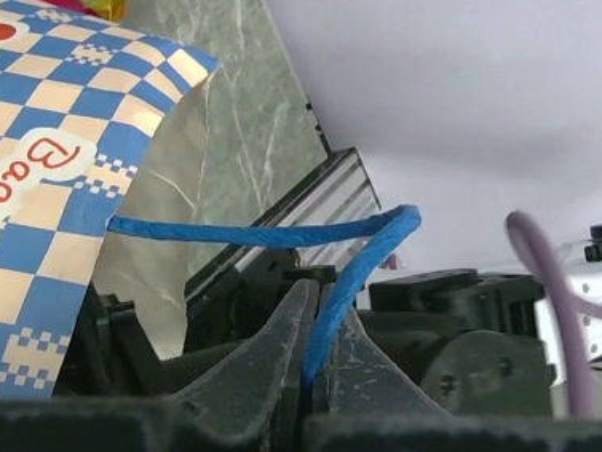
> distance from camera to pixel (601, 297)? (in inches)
12.9 inches
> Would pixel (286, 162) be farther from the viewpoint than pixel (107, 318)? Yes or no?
Yes
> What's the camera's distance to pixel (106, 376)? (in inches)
8.5 inches
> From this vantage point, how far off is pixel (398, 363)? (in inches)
8.3 inches
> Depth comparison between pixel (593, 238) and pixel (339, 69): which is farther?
Pixel (339, 69)
